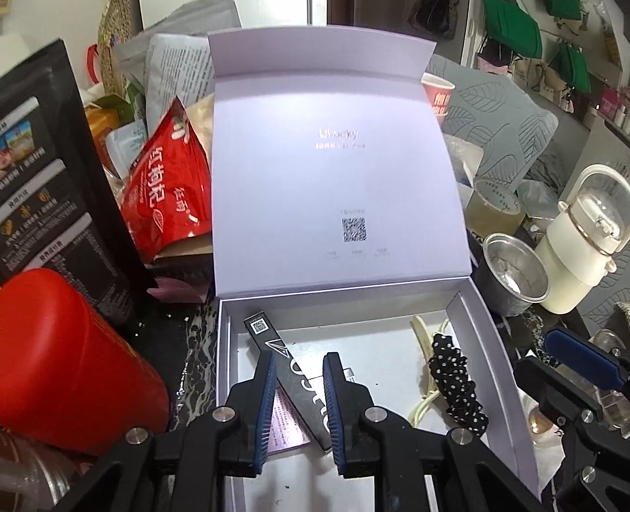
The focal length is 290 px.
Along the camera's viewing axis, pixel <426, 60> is 9.5 inches out.
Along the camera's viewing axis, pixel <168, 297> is 9.9 inches out.
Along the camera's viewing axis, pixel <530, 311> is 11.1 inches out.
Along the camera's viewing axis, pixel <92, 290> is 7.0 inches out.
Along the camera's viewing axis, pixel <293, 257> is 8.6 inches out.
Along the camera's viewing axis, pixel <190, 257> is 9.0 inches out.
